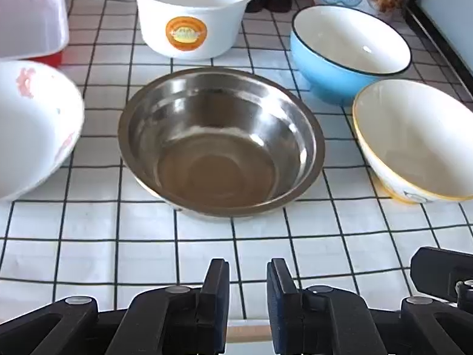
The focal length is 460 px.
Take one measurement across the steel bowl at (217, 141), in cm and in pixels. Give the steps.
Real size ≈ 17.0 cm
Opposite edges: (119, 124), (323, 161)
Apparent size = √((323 - 119)² + (161 - 124)²) = 207 px
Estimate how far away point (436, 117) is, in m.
0.44
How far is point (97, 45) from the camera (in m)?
0.52
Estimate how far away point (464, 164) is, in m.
0.41
